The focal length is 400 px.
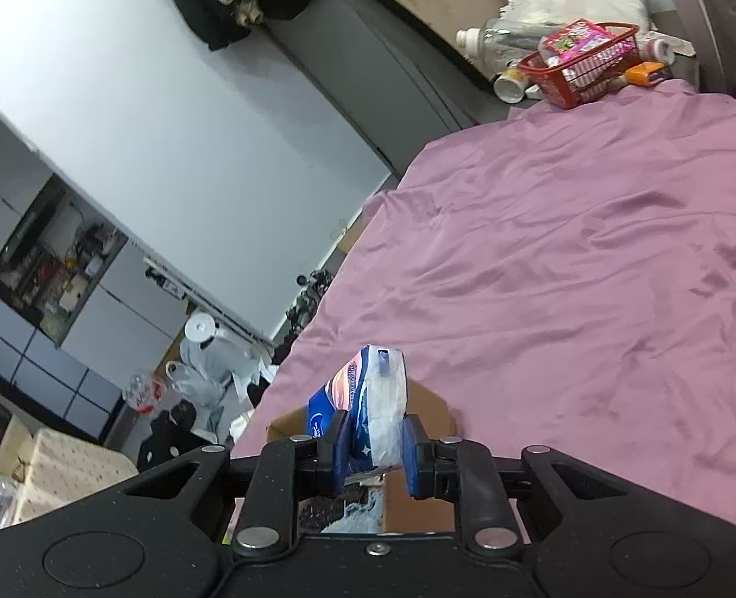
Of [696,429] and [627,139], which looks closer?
[696,429]

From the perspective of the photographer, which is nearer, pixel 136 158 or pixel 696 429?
pixel 696 429

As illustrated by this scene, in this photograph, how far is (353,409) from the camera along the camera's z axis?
0.448 feet

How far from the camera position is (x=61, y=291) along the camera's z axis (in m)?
2.11

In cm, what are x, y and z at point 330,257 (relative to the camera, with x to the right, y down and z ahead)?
(-15.0, -16.8, 161.9)

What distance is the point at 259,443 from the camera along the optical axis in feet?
1.67

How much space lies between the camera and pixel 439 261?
0.48 meters

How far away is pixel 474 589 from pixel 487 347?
0.33 metres

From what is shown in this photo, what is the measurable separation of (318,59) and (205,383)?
140.0 cm

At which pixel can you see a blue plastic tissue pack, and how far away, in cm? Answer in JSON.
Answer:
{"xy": [367, 405], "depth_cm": 13.2}

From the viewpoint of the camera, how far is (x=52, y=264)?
7.127ft

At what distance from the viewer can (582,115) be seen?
45.2cm

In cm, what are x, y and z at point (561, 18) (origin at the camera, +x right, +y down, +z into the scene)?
(36.4, -54.8, 57.5)

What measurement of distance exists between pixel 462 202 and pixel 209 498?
0.50m

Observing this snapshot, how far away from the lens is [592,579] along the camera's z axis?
0.04 m

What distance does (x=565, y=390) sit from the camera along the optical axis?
275 millimetres

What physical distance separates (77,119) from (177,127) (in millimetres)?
375
